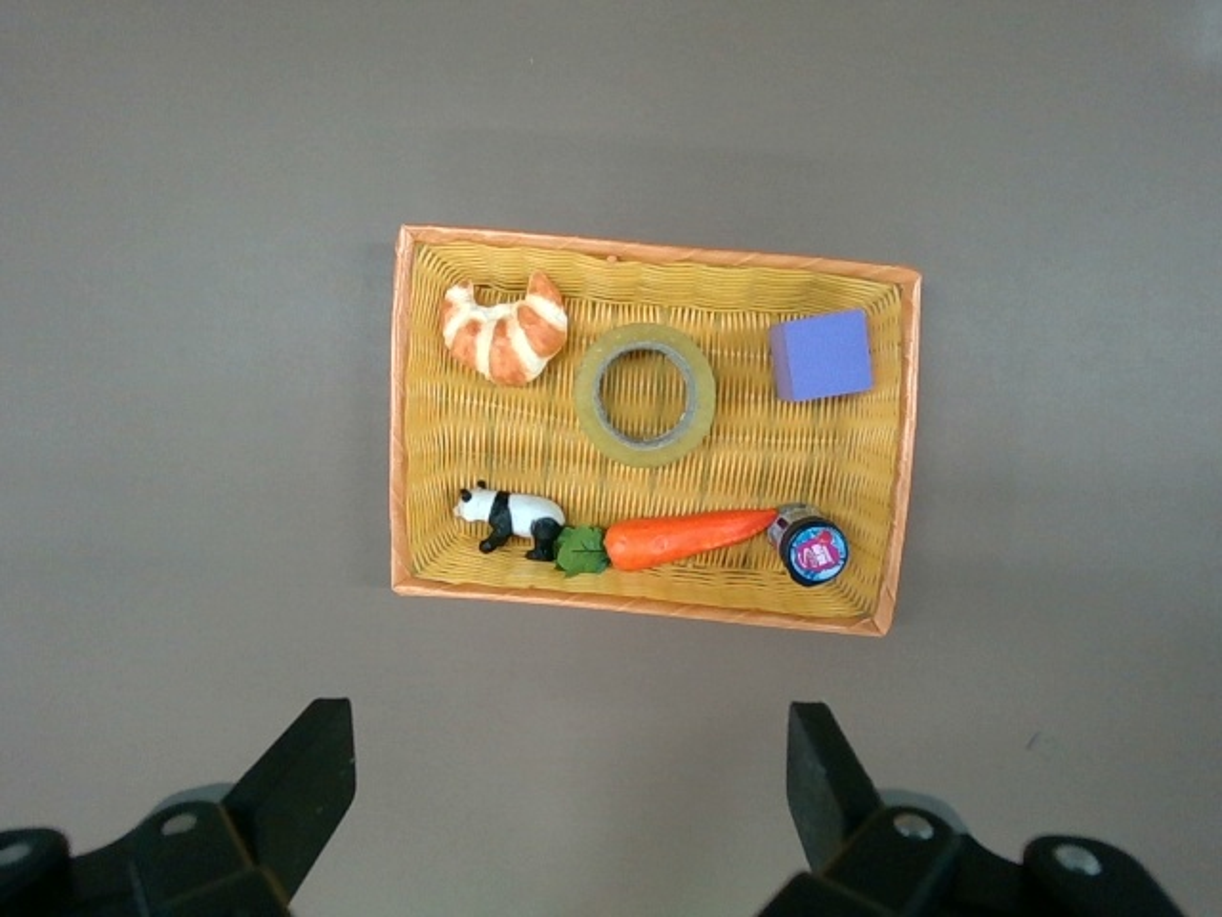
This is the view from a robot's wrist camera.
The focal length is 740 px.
### What's the overall length of the basket at <833, 453>, in inches? Leave out the unit.
15.6

### What's the minimum gripper opening that fits around the tape at <642, 453>, in inches? Leave out the unit.
4.3

### What's the minimum gripper opening that fits around the basket at <833, 453>, in inches? Leave out the unit.
11.0

### What is the depth value of the basket at <833, 453>, in inches? Leave out the unit.
24.3

